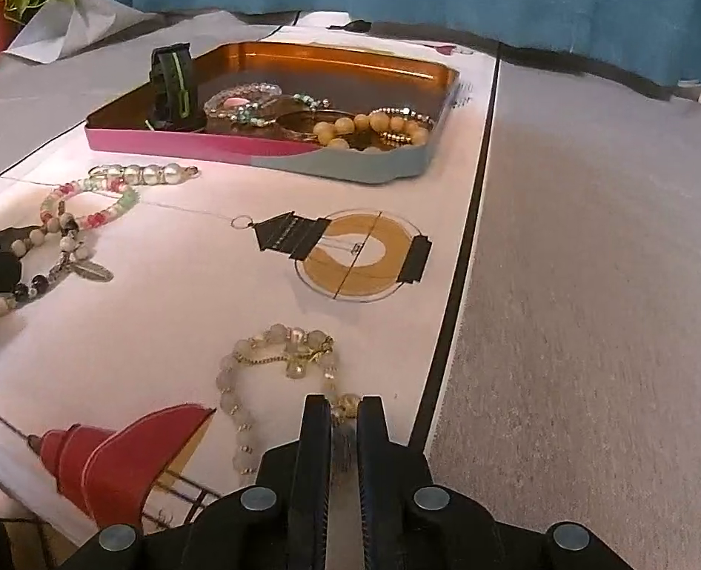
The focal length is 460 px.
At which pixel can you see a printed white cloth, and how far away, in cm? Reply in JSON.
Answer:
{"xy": [187, 321], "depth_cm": 16.0}

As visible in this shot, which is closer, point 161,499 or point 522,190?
point 161,499

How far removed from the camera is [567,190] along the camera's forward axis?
0.254 metres

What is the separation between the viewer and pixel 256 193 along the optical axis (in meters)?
0.231

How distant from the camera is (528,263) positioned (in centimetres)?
19.6

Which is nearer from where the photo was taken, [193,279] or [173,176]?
[193,279]

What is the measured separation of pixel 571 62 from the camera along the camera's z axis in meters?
0.551

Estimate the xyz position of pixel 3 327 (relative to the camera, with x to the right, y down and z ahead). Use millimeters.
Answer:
(-145, 18, 150)

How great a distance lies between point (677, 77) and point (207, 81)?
602mm

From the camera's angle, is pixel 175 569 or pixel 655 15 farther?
pixel 655 15

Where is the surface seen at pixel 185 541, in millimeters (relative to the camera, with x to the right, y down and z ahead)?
(-27, 43, 64)

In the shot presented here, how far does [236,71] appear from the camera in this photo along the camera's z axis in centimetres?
42.9

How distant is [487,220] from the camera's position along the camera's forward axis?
221 millimetres

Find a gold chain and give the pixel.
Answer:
(286,359)

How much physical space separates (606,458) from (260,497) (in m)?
0.111

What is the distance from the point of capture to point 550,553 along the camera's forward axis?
0.058 meters

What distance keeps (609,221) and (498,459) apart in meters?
0.173

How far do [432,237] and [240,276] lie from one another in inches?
3.47

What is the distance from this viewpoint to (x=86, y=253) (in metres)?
0.188
